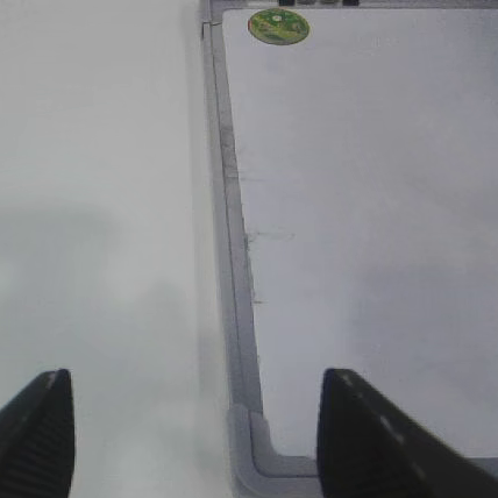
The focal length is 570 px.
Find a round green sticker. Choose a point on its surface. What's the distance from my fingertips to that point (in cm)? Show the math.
Where the fingertips would meet: at (196, 410), depth: about 12.0 cm
Round green sticker: at (276, 26), depth: about 47.5 cm
Forward = object depth - fingertip depth = 47.5 - 12.0 = 35.5 cm
Right of the fingertips: about 7.3 cm
Down from the fingertips: about -22.4 cm
Total distance = sqrt(forward^2 + right^2 + down^2) = sqrt(35.5^2 + 7.3^2 + (-22.4)^2) = 42.6 cm
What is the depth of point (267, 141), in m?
0.400
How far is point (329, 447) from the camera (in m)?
0.109
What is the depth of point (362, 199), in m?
0.371
